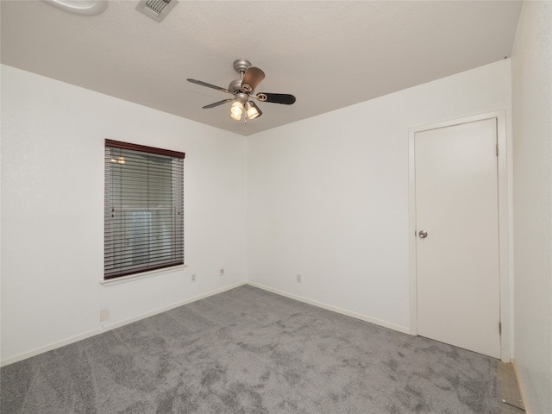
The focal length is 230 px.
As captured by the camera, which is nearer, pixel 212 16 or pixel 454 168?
pixel 212 16

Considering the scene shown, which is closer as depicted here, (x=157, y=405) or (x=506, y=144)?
(x=157, y=405)

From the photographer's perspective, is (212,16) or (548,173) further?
(212,16)

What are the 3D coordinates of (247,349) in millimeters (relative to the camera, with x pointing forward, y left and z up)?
(2293, 282, -1394)

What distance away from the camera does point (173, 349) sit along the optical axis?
2303mm

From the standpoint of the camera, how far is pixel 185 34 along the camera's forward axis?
1.79 m

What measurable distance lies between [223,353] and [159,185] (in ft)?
7.41

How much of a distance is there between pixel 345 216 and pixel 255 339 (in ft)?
5.95

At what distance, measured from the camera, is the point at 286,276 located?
374 cm

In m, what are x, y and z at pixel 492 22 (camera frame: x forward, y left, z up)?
(1.67, -1.55, 1.31)

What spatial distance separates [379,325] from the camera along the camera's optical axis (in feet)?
9.04

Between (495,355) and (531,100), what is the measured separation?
7.15 feet

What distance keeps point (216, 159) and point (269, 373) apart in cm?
307

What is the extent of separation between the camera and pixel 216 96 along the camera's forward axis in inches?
108

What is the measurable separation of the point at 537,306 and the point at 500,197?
1.21 metres

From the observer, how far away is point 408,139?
259 cm

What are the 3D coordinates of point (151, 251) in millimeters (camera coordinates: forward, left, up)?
(3148, 1672, -596)

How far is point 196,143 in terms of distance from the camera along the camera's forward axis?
143 inches

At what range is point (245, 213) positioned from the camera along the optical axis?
4387 millimetres

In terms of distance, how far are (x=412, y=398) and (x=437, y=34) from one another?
8.90ft

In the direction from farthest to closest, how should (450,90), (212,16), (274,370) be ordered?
(450,90) → (274,370) → (212,16)

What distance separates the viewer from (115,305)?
2771 mm

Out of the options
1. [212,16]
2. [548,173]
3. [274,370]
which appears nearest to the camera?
[548,173]
